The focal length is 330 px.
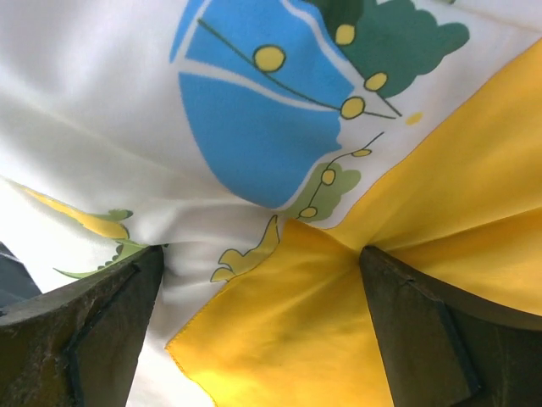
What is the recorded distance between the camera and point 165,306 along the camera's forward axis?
15.7 centimetres

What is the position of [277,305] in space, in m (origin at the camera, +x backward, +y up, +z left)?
(-0.153, -0.046, -0.003)

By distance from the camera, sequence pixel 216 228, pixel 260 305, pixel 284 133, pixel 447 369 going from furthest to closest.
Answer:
1. pixel 260 305
2. pixel 216 228
3. pixel 284 133
4. pixel 447 369

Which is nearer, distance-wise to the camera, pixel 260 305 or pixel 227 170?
pixel 227 170

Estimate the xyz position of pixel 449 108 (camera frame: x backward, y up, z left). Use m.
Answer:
(-0.107, 0.032, -0.058)

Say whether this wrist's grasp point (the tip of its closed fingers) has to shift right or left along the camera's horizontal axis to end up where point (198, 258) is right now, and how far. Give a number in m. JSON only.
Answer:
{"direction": "left", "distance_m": 0.026}

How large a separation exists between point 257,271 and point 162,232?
44 millimetres

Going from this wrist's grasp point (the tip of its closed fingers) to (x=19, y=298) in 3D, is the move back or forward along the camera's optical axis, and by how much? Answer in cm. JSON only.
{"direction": "forward", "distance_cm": 4.9}

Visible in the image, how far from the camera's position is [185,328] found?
162 millimetres

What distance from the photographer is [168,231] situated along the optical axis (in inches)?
4.97

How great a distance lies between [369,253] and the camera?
5.54 inches

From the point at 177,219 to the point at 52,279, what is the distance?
0.290 ft

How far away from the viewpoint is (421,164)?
11.9 cm

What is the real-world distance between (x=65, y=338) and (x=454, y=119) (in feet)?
0.424

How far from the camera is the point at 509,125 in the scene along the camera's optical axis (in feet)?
0.348

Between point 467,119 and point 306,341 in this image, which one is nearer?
point 467,119

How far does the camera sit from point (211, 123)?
0.094 meters

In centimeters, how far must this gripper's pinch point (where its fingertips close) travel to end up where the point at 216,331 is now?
4.8

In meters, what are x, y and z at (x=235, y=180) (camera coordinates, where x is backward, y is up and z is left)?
(-0.108, 0.008, 0.012)

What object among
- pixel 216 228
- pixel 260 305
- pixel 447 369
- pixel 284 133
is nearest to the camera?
pixel 447 369

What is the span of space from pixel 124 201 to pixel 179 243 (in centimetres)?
2.8

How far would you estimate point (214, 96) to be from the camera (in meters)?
0.090

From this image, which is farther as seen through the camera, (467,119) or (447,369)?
(467,119)

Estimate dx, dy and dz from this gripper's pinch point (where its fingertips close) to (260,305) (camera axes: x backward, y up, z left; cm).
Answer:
(-0.4, -2.6, 0.1)

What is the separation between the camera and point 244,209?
129mm

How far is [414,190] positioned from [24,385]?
0.413ft
